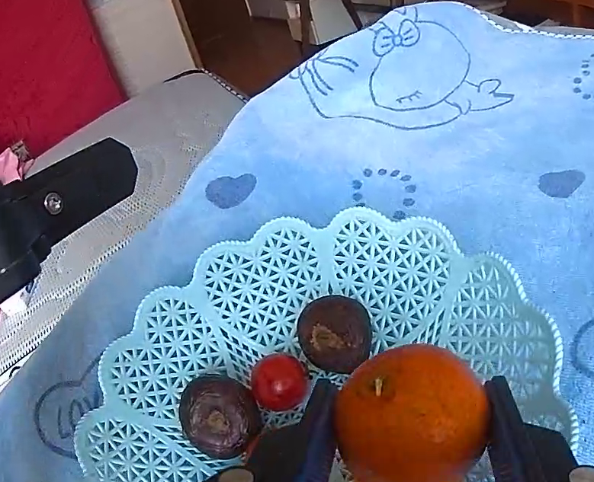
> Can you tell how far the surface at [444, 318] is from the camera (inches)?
8.3in.
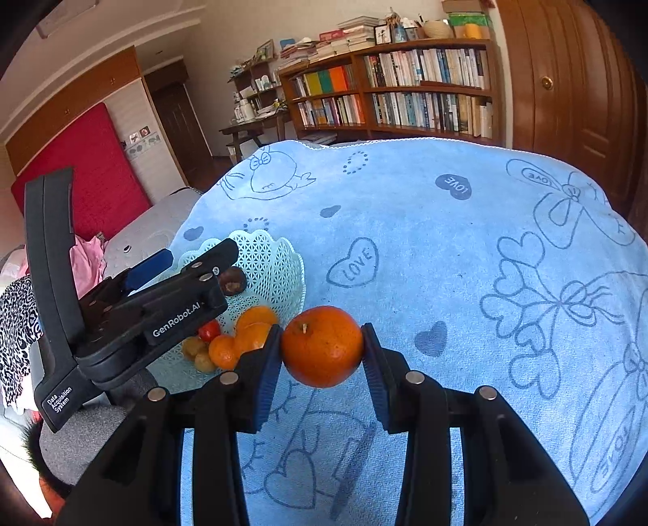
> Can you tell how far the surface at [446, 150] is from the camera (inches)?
16.5in.
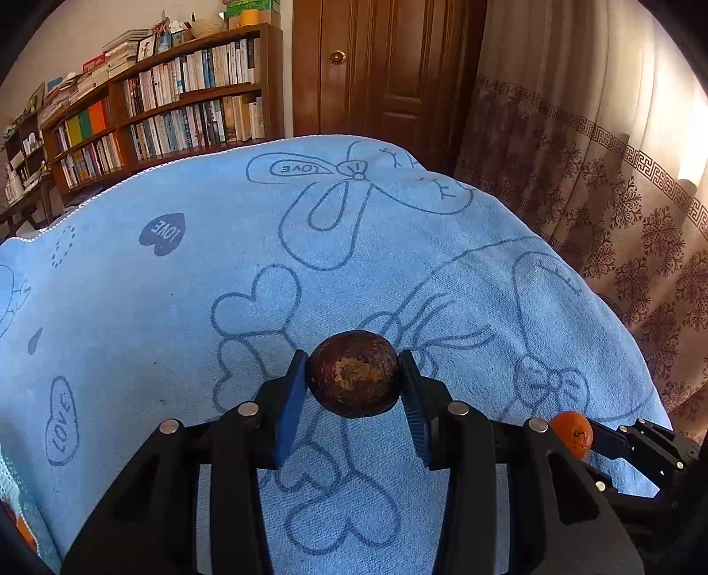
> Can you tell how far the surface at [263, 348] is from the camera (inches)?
6.8in.
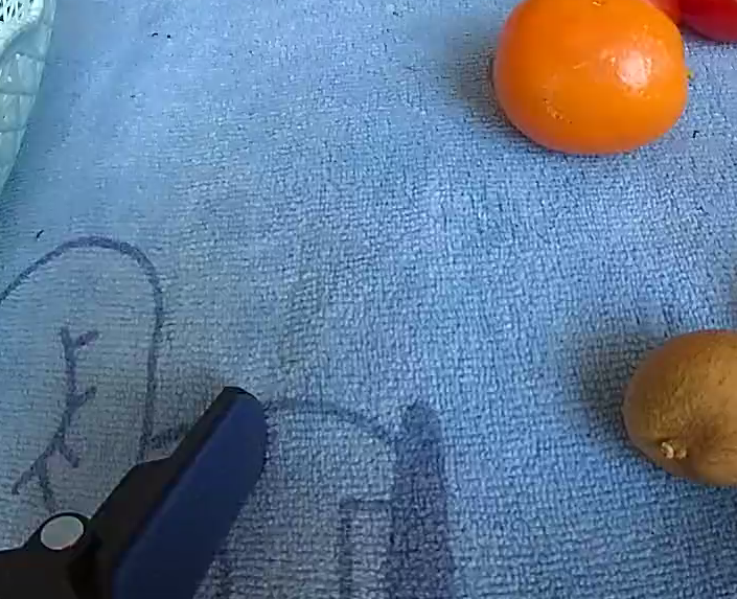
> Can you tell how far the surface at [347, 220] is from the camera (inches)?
5.4in.
